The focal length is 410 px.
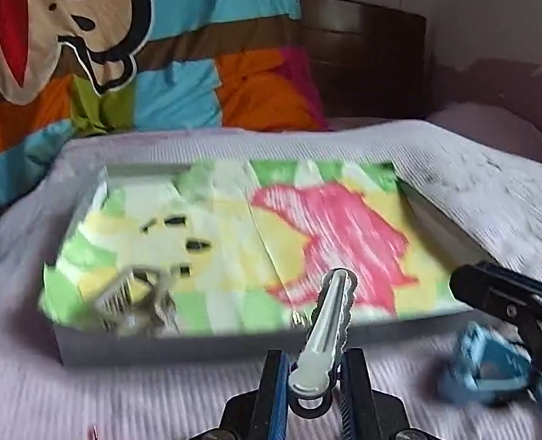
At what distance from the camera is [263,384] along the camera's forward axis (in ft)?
0.314

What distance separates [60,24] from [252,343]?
1.299 meters

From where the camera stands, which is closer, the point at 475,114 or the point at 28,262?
the point at 28,262

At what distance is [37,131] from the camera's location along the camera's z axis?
3.410ft

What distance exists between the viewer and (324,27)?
1563mm

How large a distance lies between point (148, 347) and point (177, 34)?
131.9 cm

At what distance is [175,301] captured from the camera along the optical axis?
0.278m

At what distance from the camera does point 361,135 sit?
0.591 meters

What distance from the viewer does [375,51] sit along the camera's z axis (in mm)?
1642

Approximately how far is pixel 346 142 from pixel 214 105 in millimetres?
756

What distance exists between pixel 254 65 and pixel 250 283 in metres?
1.183

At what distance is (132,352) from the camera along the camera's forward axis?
0.209 m

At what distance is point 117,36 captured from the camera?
1.231 meters

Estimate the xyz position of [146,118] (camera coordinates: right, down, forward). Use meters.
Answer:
(-0.374, -0.306, 1.156)

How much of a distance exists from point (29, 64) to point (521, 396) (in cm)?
134.8

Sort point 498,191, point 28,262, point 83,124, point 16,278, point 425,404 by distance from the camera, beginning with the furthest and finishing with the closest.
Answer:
point 83,124 > point 498,191 > point 28,262 > point 16,278 > point 425,404

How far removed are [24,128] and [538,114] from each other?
162.5 centimetres

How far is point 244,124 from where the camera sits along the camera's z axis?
1214mm

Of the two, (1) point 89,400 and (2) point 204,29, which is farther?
(2) point 204,29

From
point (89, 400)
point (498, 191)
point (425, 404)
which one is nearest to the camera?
point (89, 400)

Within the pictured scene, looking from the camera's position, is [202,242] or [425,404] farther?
[202,242]

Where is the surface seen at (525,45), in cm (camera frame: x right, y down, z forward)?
(88.8, -65.9, 115.8)

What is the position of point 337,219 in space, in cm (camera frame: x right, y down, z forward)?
(6.9, -0.1, 41.6)
